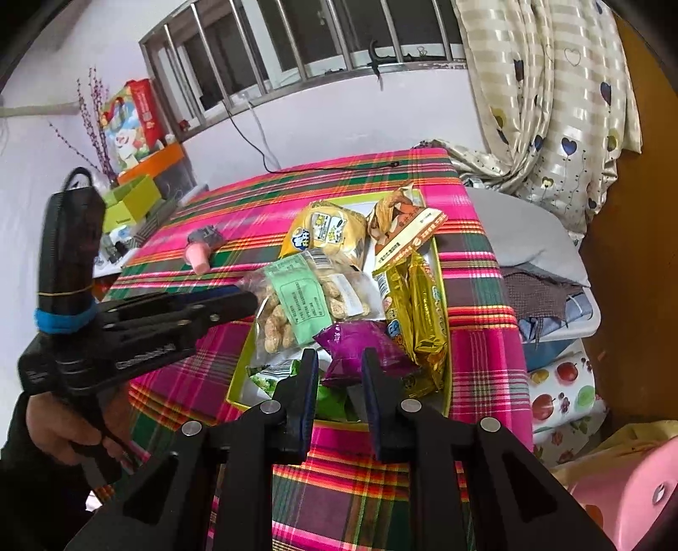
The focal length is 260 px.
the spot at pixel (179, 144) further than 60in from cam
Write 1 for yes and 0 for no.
0
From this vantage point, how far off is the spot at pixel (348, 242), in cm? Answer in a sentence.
The camera is separated from the spot at pixel (348, 242) by 24.9cm.
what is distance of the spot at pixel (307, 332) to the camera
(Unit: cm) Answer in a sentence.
The distance from the camera to the spot at pixel (307, 332) is 19.3cm.
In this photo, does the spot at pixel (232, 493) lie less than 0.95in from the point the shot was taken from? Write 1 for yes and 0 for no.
0
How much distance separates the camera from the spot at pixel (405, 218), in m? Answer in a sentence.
The spot at pixel (405, 218) is at a depth of 0.232m.
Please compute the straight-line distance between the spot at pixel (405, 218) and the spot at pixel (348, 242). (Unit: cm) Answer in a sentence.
The real-world distance between the spot at pixel (405, 218) and the spot at pixel (348, 242) is approximately 6.0cm.
